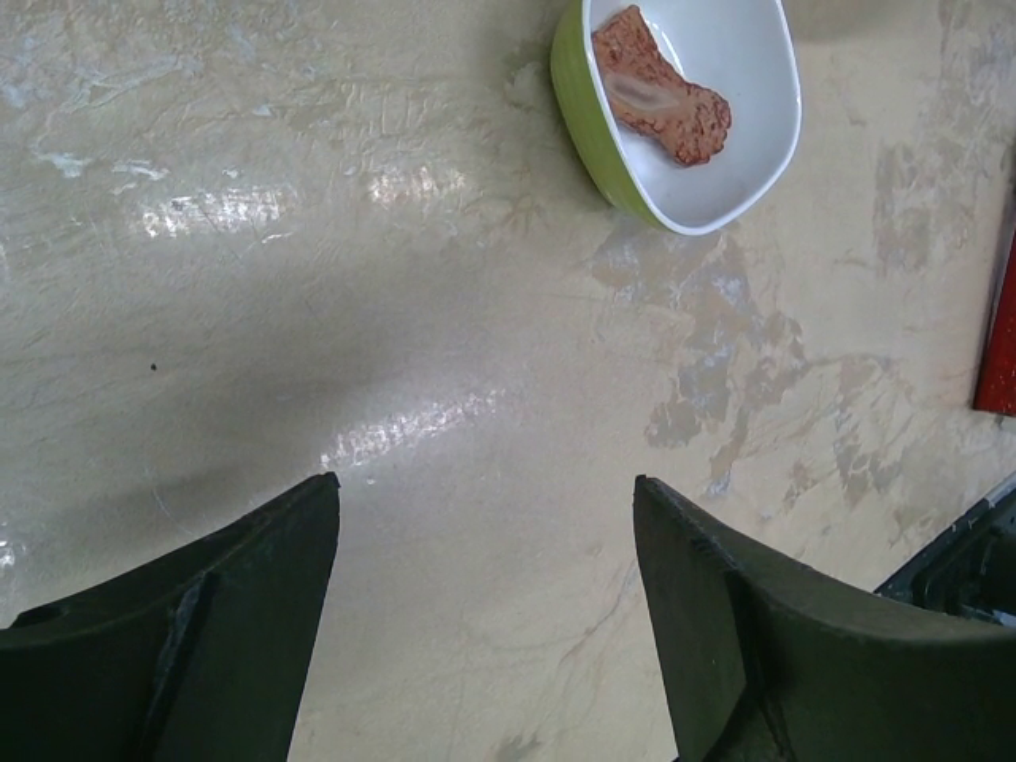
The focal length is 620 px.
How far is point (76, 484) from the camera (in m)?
0.170
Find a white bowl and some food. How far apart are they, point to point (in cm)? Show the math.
White bowl: pixel (727, 46), depth ~ 24.8 cm
Food: pixel (669, 110), depth ~ 24.6 cm
Gap in the image plane ~ 3.7 cm
Depth gap = 24.8 - 24.6 = 0.2 cm
Total distance = sqrt(gap in the image plane**2 + depth gap**2) = sqrt(3.7**2 + 0.2**2) = 3.7 cm
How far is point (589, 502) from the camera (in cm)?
27.4
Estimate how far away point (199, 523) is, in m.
0.188
